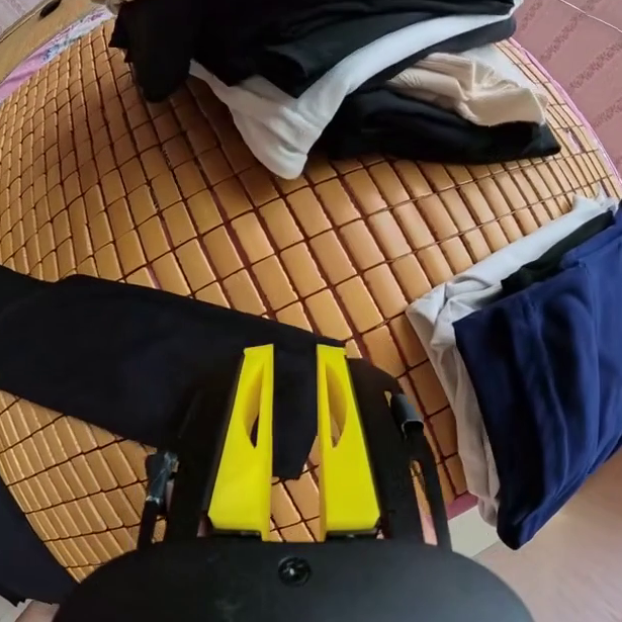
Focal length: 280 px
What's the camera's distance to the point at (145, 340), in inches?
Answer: 7.1 in.
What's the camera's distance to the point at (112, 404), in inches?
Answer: 6.8 in.
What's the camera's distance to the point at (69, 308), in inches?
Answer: 7.2 in.
